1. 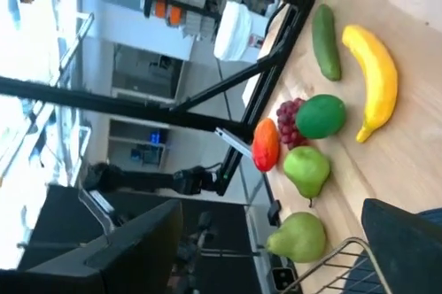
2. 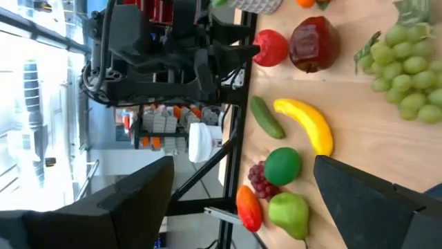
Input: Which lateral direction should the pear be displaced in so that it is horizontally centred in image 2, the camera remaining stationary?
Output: Left
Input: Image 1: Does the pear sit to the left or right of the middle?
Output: Right
